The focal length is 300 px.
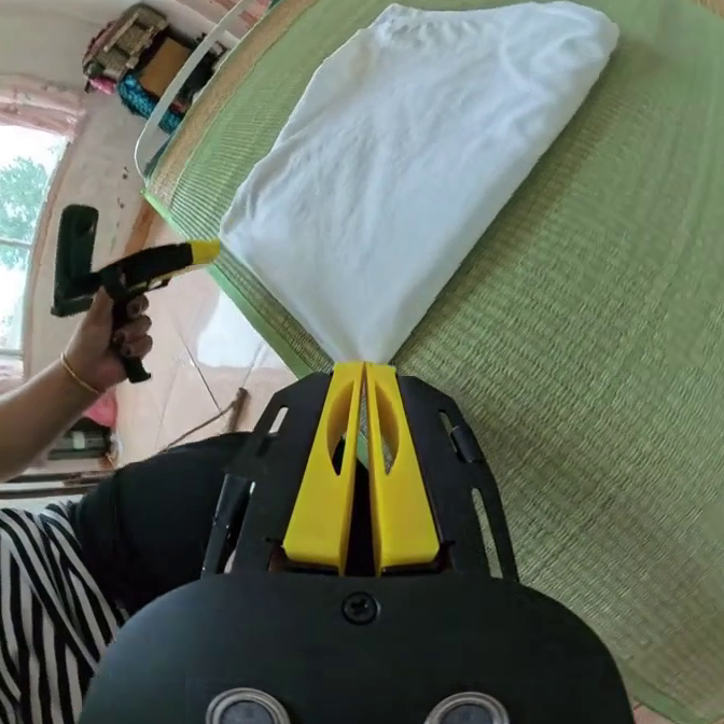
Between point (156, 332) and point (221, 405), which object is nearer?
point (221, 405)

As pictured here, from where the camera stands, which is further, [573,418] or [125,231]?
[125,231]

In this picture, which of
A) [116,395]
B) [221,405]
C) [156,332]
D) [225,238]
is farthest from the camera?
[116,395]

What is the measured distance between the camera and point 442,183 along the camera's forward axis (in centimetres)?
19.7

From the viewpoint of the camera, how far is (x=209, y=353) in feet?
4.763

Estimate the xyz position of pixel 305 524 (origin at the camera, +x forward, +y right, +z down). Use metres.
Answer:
(0.062, -0.013, 0.037)

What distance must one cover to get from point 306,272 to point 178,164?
606 millimetres

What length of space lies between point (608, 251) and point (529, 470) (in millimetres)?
155

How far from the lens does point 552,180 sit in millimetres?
174

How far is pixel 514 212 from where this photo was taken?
0.615 ft

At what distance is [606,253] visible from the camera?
0.503 ft

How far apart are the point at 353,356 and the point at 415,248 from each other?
0.305 ft

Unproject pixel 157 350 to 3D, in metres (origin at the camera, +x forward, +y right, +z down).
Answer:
(1.872, -1.478, -0.096)

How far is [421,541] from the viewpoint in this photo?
6.0 cm

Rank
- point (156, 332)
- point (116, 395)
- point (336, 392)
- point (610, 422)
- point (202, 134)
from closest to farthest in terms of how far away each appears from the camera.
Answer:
point (336, 392) < point (610, 422) < point (202, 134) < point (156, 332) < point (116, 395)

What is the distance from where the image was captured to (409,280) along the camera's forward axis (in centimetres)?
20.4

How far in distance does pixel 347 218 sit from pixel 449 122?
0.122 meters

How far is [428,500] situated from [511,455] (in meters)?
0.130

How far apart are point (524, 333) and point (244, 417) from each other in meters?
1.247

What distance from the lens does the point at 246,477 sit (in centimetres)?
7.2

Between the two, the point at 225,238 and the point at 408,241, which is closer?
the point at 408,241

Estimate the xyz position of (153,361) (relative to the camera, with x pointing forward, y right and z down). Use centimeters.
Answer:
(191.7, -155.7, -2.0)

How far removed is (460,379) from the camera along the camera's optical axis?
0.192 m
